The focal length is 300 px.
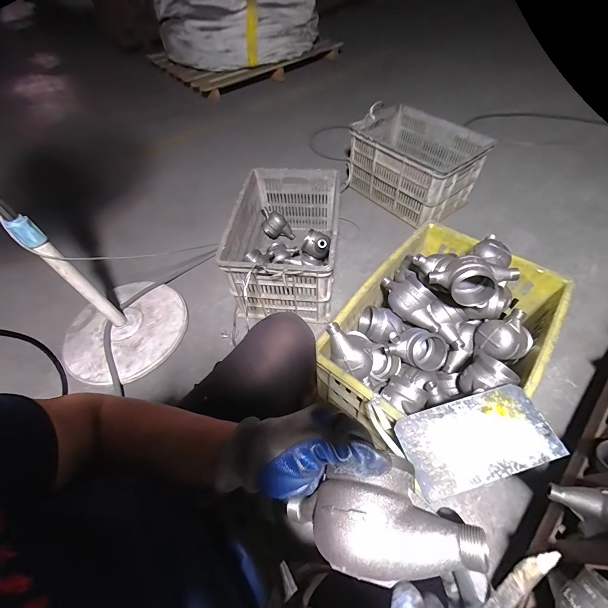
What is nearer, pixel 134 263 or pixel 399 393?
pixel 399 393

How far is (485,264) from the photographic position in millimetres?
580

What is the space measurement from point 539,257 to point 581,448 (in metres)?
0.702

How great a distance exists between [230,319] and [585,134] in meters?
1.925

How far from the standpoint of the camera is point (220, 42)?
5.080ft

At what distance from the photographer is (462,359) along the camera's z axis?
2.239ft

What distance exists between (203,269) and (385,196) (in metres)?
0.802

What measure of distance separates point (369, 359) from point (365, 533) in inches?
15.19

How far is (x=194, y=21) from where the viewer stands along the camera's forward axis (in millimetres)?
1266

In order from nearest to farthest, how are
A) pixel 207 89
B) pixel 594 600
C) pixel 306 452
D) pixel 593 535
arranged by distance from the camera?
pixel 306 452
pixel 594 600
pixel 593 535
pixel 207 89

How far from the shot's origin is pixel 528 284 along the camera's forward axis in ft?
2.345

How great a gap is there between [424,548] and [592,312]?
1132 mm

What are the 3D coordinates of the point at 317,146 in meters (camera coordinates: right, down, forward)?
(0.070, -0.830, 1.576)

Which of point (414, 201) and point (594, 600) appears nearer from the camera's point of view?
point (594, 600)

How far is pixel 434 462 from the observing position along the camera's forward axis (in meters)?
0.462

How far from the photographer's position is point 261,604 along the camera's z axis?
269mm

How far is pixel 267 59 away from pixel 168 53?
59.6cm

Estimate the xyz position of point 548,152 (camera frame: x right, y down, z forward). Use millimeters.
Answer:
(1214, -753, 1486)

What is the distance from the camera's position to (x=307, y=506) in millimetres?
273

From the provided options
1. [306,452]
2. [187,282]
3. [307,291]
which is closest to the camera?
[306,452]

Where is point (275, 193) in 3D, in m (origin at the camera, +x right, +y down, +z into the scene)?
(-0.107, -0.414, 1.126)

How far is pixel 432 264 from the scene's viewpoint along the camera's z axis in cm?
65.0

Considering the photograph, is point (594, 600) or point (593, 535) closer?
point (594, 600)
